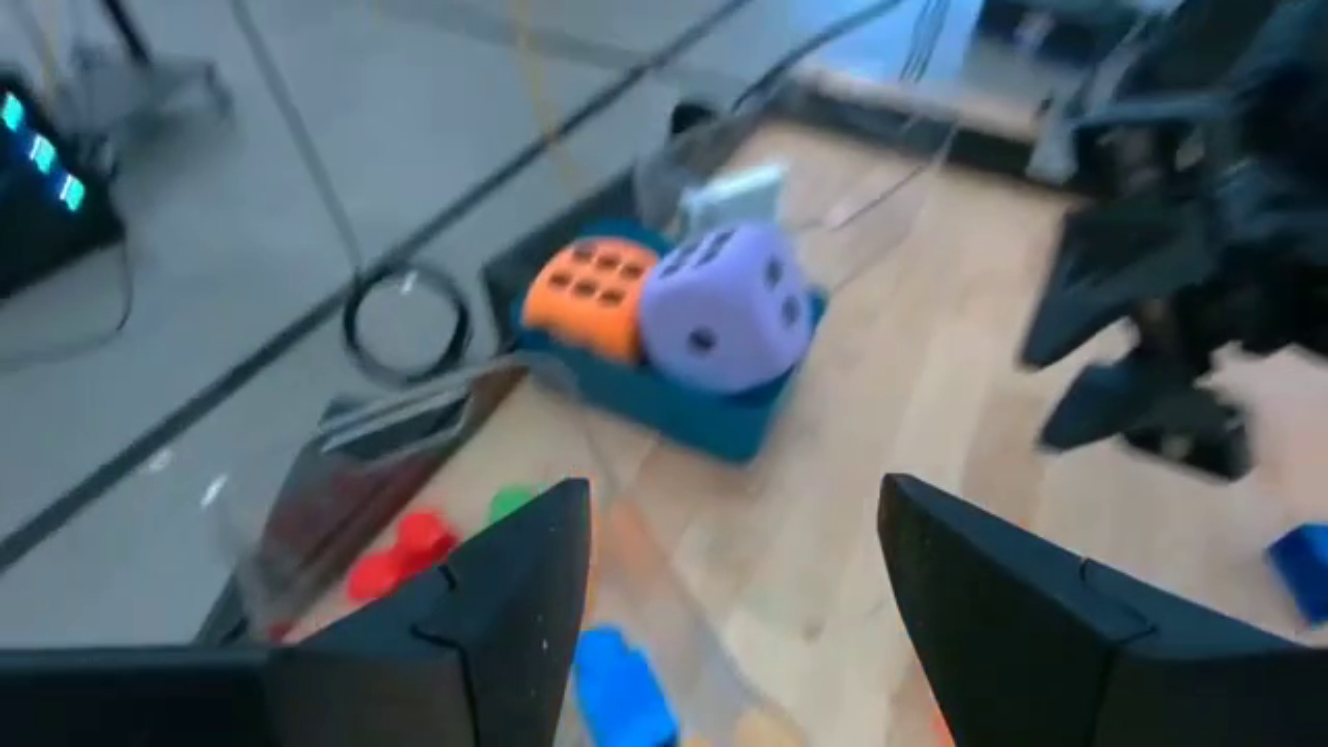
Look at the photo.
Planning a pinch grasp on the purple die at (727,301): how wide is it? [millimeters] Leave out the unit.
104
Depth of the blue box at (721,424) from the viewer? [millimeters] Leave out the unit.
404
In terms of distance to the camera, which is greater: the purple die at (727,301) or the big blue brick at (619,694)?
purple die
